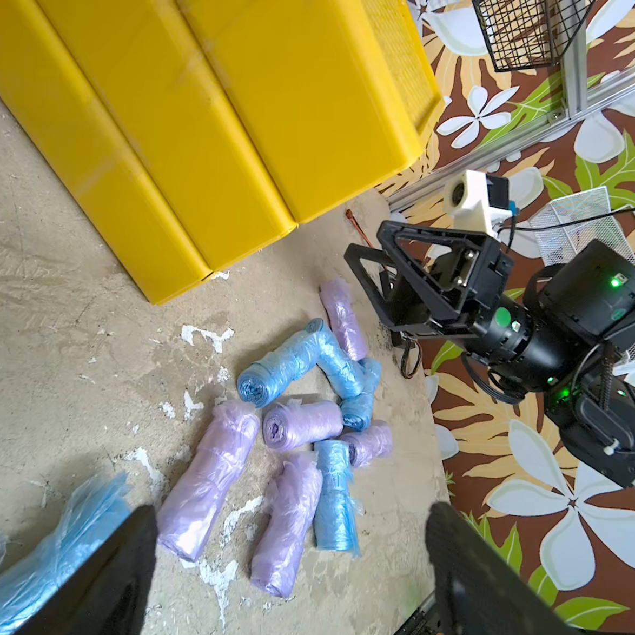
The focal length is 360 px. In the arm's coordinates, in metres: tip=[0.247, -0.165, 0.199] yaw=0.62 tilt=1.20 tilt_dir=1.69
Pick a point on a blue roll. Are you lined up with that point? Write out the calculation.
Blue roll: at (18, 567)
Going straight down, the gripper lands at: (30, 527)
Error right in the image ~ -0.009 m
Error up in the image ~ -0.016 m
Image right, in the arm's axes = (cos(yaw), sin(yaw)) = (cos(0.62), sin(0.62)) = (0.814, 0.581)
Image up, in the arm's axes = (-sin(yaw), cos(yaw)) = (-0.581, 0.814)
Move = error right * image right + error up * image up = -0.009 * (0.814, 0.581) + (-0.016) * (-0.581, 0.814) = (0.002, -0.018) m
Goal = tip + move = (0.247, -0.165) + (0.002, -0.018) = (0.249, -0.183) m
Distance to move = sqrt(0.002**2 + (-0.018)**2) = 0.018 m
Lined up (within 0.02 m)? 0.018 < 0.02, so yes
